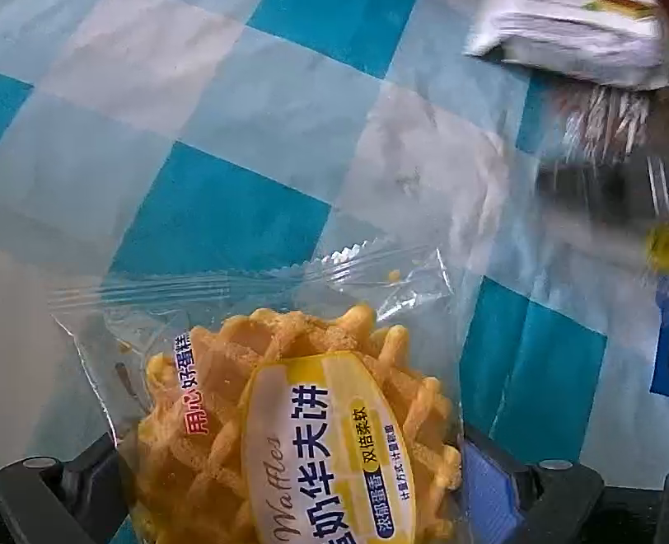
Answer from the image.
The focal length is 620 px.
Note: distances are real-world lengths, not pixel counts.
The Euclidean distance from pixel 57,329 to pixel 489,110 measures 16.8 cm.
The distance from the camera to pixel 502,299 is 19.8 cm.
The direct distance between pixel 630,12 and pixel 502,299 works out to 13.6 cm.
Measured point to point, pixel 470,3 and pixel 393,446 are 19.4 cm apart.
